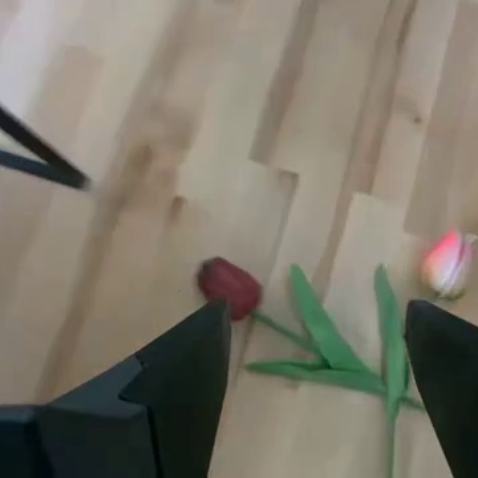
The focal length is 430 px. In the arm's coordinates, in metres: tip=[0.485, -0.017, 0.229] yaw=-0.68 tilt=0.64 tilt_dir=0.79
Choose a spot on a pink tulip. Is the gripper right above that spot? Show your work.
Pink tulip: at (446, 260)
Where the gripper would land: (276, 350)
Gap right in the image: about 0.116 m
Gap up in the image: about 0.058 m
Image right, in the arm's axes = (cos(yaw), sin(yaw)) = (cos(-0.68), sin(-0.68)) = (0.778, -0.629)
Image up, in the arm's axes = (-sin(yaw), cos(yaw)) = (0.629, 0.778)
Move = gap right * image right + gap up * image up = 0.116 * (0.778, -0.629) + 0.058 * (0.629, 0.778) = (0.127, -0.028) m
Target = tip + move = (0.485, -0.017) + (0.127, -0.028) = (0.612, -0.045) m
Length of the move = sqrt(0.127^2 + (-0.028)^2) = 0.130 m
Lined up (within 0.02 m)? 0.130 >= 0.02, so no
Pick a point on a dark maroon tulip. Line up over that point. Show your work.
Dark maroon tulip: at (229, 284)
Where the gripper would land: (276, 350)
Gap right in the image: about -0.034 m
Gap up in the image: about 0.042 m
Image right, in the arm's axes = (cos(yaw), sin(yaw)) = (cos(-0.68), sin(-0.68)) = (0.778, -0.629)
Image up, in the arm's axes = (-sin(yaw), cos(yaw)) = (0.629, 0.778)
Move = gap right * image right + gap up * image up = -0.034 * (0.778, -0.629) + 0.042 * (0.629, 0.778) = (0.000, 0.054) m
Target = tip + move = (0.485, -0.017) + (0.000, 0.054) = (0.485, 0.037) m
Length of the move = sqrt(0.000^2 + 0.054^2) = 0.054 m
Already lined up (within 0.02 m)? 0.054 >= 0.02, so no
